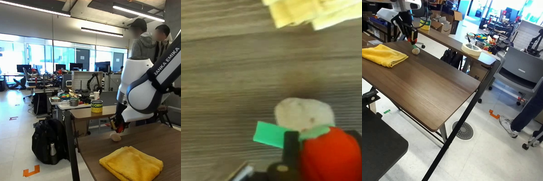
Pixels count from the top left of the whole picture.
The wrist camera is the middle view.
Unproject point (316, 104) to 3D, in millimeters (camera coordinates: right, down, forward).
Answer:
(30, 10, 226)

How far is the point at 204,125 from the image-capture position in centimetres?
26.2

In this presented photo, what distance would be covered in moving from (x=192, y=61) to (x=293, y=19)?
0.07 m

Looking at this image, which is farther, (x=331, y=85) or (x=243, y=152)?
(x=243, y=152)

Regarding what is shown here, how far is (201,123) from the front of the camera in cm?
26.1

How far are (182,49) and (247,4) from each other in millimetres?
55

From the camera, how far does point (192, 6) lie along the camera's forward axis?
0.20 metres

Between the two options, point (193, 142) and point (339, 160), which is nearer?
point (339, 160)

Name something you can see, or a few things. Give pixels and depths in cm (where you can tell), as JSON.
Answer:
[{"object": "tan toy", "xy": [301, 112], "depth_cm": 22.1}, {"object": "green strip", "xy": [269, 133]}, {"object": "red toy", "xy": [337, 171], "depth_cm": 13.9}]

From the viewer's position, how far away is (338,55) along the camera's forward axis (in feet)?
0.72

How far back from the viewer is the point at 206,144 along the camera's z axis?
27.5cm

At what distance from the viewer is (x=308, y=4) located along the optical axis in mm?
190

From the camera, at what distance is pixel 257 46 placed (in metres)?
0.22

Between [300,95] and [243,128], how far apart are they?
5.4 centimetres

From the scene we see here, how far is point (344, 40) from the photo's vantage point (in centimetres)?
21.4

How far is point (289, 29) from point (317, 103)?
0.05m

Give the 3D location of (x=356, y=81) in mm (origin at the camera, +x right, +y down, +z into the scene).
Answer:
(58, -6, 232)
